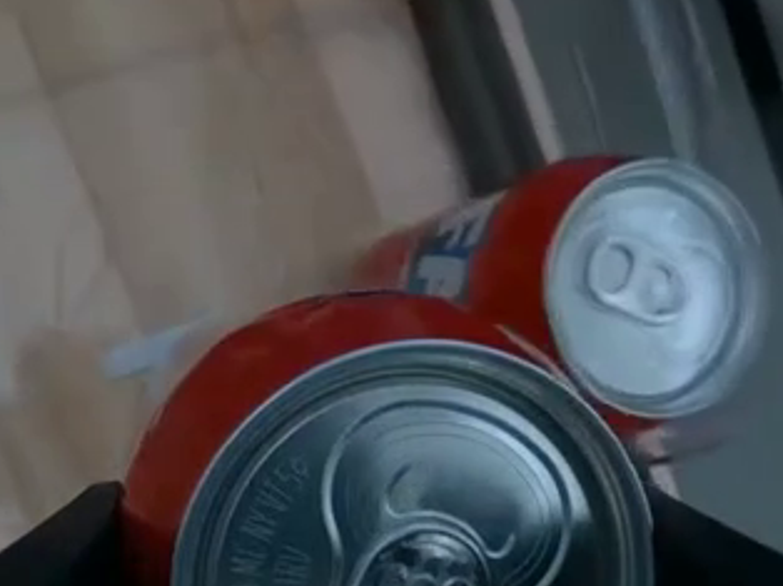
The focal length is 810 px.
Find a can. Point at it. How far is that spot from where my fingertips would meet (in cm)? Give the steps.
Where the fingertips would meet: at (356, 517), depth: about 10.9 cm
Can: at (387, 522), depth: about 8.2 cm
Ahead = object depth - fingertip depth = 8.2 - 10.9 = -2.7 cm
Right of the fingertips: about 0.1 cm
Down from the fingertips: about -0.4 cm
Total distance = sqrt(ahead^2 + right^2 + down^2) = sqrt((-2.7)^2 + 0.1^2 + (-0.4)^2) = 2.7 cm
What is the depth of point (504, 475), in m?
0.084
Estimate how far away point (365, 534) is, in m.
0.082
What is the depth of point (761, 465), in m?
1.349
